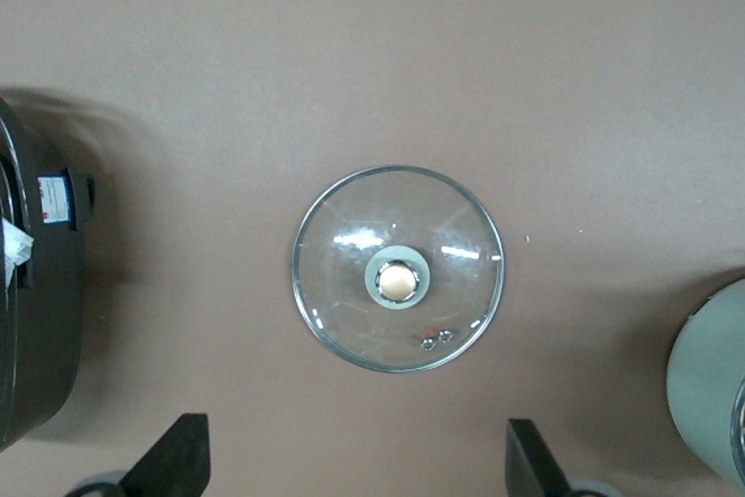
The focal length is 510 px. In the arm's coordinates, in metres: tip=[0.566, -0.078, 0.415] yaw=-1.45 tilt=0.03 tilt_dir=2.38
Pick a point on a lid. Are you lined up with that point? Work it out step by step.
Lid: pixel (399, 261)
Where the gripper would land: (389, 278)
Offset right in the picture ≈ 0.012 m
Offset up in the picture ≈ 0.016 m
Picture right, in the arm's axes = (cos(yaw), sin(yaw)) = (cos(-1.45), sin(-1.45)) = (0.121, -0.993)
Picture up, in the arm's axes = (-sin(yaw), cos(yaw)) = (0.993, 0.121)
Move = offset right × picture right + offset up × picture up = 0.012 × (0.121, -0.993) + 0.016 × (0.993, 0.121) = (0.017, -0.010) m
New position = tip + move = (0.566, -0.078) + (0.017, -0.010) = (0.583, -0.088) m
Length of the move = √(0.017² + (-0.010)²) = 0.01972 m
Lined up (within 0.02 m)? 0.01972 < 0.02, so yes
